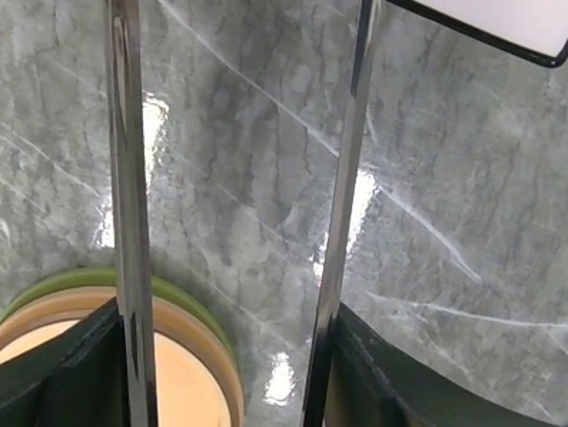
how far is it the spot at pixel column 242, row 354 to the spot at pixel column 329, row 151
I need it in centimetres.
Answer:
A straight line from the spot at pixel column 242, row 354 to the spot at pixel column 329, row 151 would be 9.8 cm long.
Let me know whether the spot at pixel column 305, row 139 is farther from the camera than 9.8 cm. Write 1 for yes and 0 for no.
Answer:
1
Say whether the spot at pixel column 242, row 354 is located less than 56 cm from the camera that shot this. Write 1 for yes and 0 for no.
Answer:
1
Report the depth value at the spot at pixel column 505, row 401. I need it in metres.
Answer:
The distance from the camera to the spot at pixel column 505, row 401 is 0.266 m.
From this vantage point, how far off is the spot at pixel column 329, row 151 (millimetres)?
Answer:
From the viewpoint of this photo, the spot at pixel column 329, row 151 is 224 mm away.
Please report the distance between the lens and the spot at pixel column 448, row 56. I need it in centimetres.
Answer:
Seen from the camera, the spot at pixel column 448, row 56 lies at a depth of 21.6 cm.
